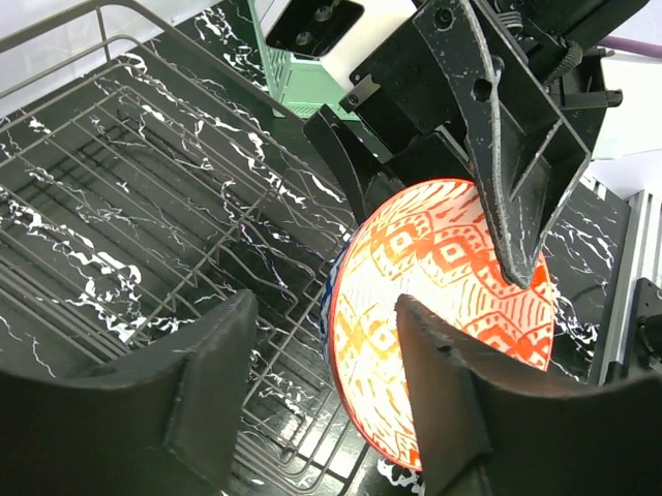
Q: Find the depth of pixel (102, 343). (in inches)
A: ~13.6 inches
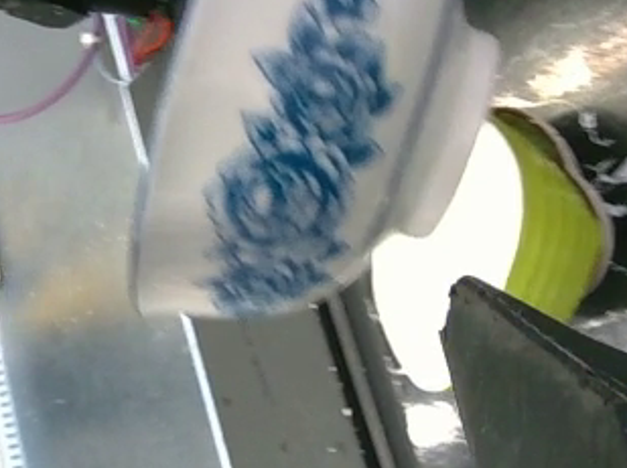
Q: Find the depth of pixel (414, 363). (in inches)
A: ~12.5 inches
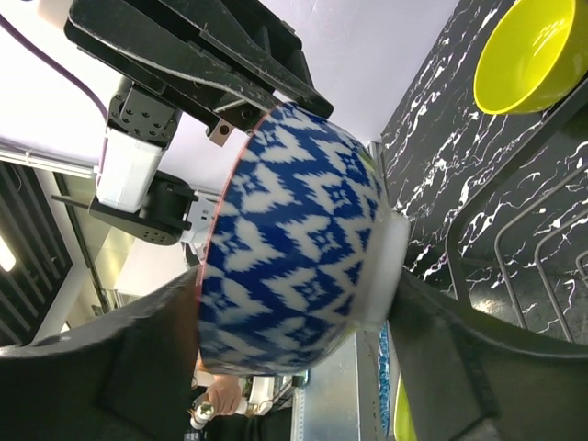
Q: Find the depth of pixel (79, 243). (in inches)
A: ~156.2 inches
